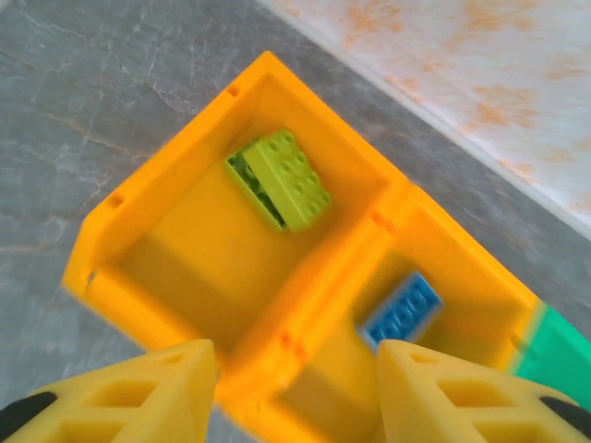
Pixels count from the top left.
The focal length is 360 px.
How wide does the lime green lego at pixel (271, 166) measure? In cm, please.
About 4.4 cm, judging by the image.

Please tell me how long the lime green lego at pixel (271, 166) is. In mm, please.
Roughly 65 mm.

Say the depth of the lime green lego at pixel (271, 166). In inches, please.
9.3 in, roughly.

